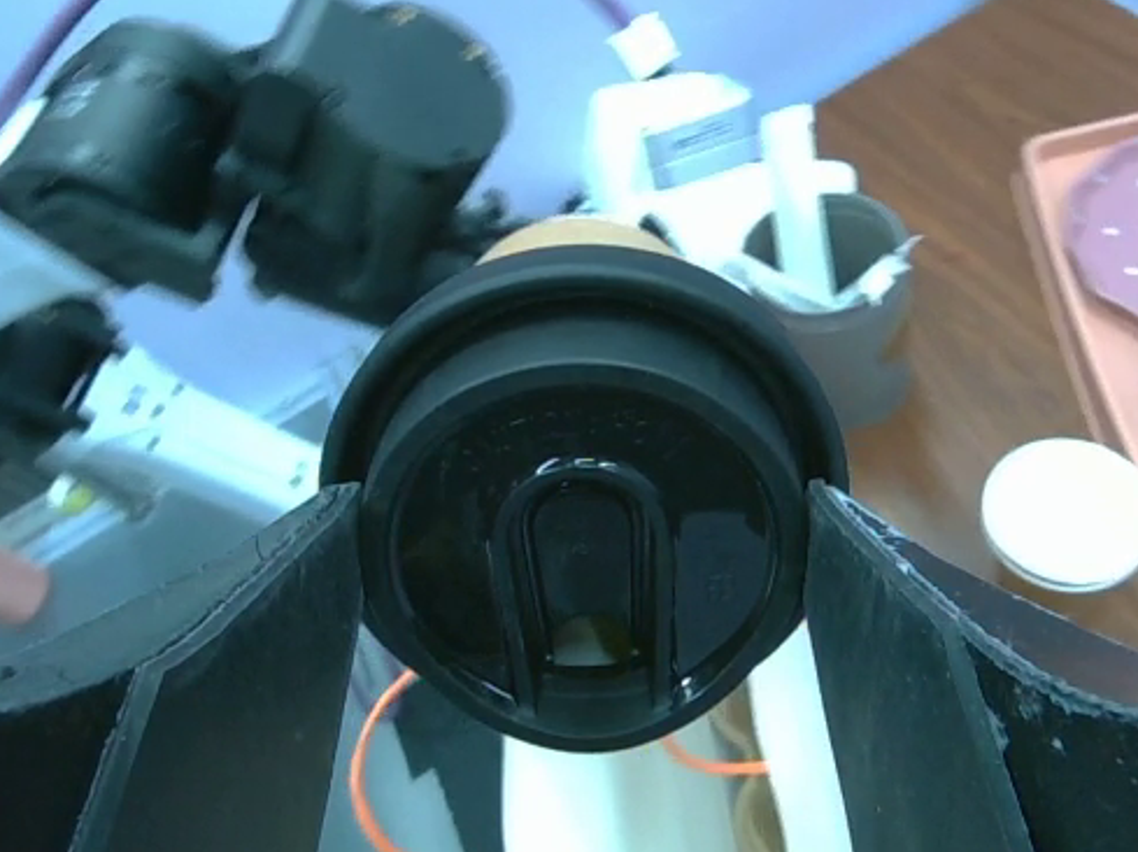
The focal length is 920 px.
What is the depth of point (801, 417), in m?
0.144
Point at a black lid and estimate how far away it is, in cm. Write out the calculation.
Pixel: (587, 436)
Edge pixels: (408, 663), (762, 309)
Size in the image = √((762 − 408)² + (663 − 309)²) = 501 px
Real size ≈ 8.0 cm
Distance from the camera = focal length × real size ÷ size in the image = 920 × 8.0 ÷ 501 = 14.7 cm
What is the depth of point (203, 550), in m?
0.835
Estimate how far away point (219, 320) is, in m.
0.826
